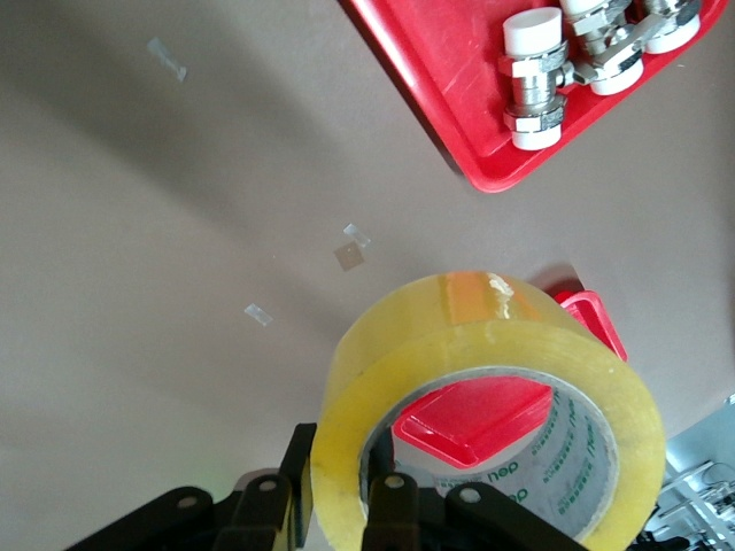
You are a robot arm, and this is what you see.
The depth gap between the surface at column 541, row 67 and the farther surface at column 651, row 374 is 0.505 m.
